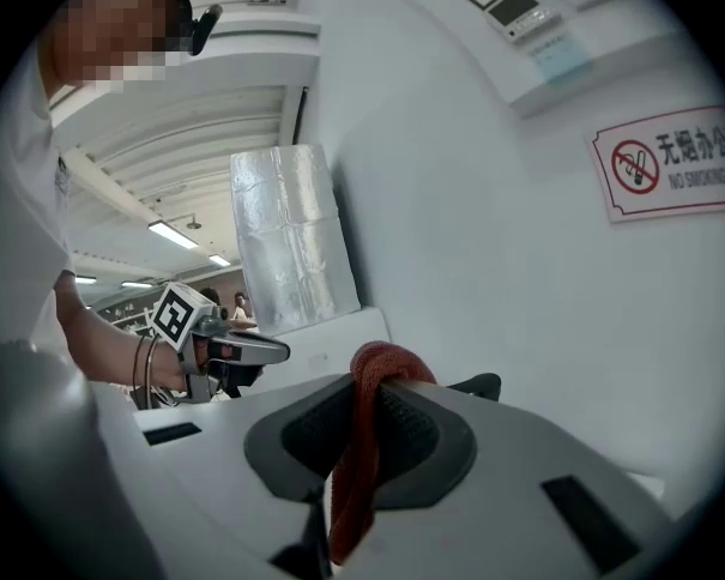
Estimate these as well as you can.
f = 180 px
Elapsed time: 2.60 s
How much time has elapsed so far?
The elapsed time is 2.60 s.

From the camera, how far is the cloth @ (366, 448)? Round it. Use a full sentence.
The camera is separated from the cloth @ (366, 448) by 9 centimetres.

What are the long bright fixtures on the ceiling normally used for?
They are normally used to light up the room.

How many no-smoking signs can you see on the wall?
There is one no-smoking sign on the wall.

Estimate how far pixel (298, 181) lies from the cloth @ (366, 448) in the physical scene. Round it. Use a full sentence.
distance from the cloth @ (366, 448) to pixel (298, 181) is roughly 74 centimetres

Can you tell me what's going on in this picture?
A gripper holds a reddish-brown cloth in a white-walled room, while a person in a white top stands on the left with a hand-held device bearing a black-and-white marker cube.

